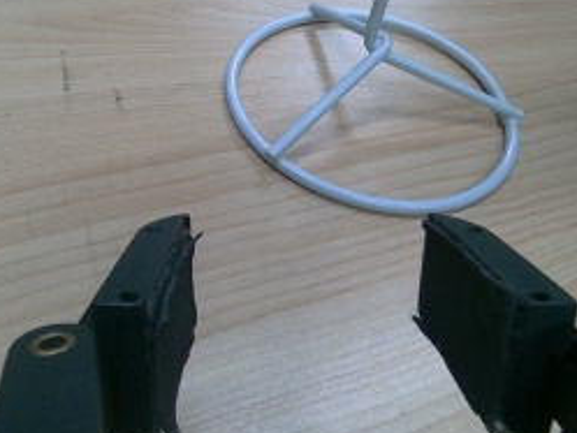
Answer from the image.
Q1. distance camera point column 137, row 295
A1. about 0.072 metres

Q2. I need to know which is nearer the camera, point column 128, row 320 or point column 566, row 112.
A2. point column 128, row 320

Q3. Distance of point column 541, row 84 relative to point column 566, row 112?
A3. about 0.022 metres

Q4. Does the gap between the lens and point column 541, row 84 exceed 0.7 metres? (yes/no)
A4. no

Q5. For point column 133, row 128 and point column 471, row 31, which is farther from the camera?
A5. point column 471, row 31

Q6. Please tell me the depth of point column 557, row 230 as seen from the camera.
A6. about 0.211 metres

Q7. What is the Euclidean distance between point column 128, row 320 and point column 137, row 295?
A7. about 0.004 metres

